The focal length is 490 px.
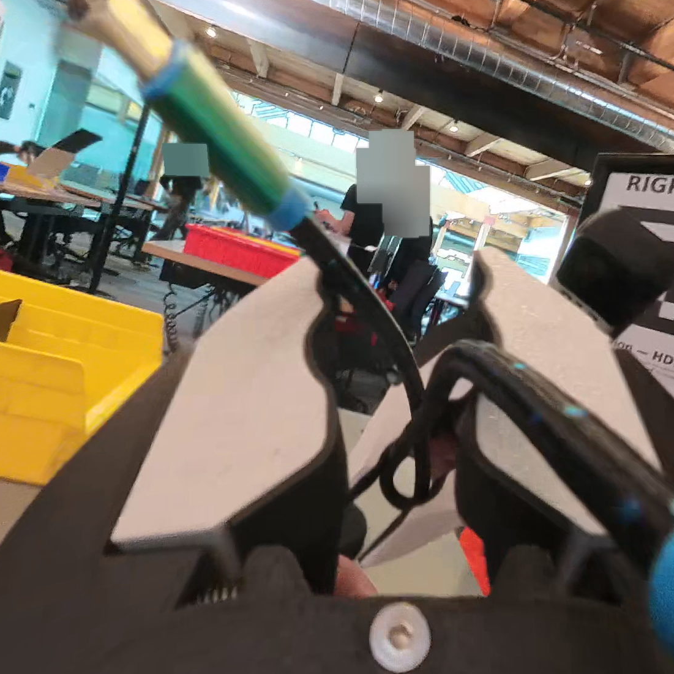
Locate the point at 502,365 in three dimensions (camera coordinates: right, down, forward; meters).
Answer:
(0.029, 0.005, 0.082)

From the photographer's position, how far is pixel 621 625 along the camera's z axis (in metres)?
0.049

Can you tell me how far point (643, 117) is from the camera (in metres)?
3.618

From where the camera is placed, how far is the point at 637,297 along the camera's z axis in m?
0.200

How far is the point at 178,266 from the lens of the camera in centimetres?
188.1

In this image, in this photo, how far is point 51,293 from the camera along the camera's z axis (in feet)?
1.873

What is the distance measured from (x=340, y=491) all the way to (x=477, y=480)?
0.071ft

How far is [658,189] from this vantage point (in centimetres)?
57.1

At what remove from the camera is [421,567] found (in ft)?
1.427

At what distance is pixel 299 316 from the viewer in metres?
0.102

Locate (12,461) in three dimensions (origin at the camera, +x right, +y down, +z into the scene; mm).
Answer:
(-230, 87, 404)

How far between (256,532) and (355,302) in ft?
0.206
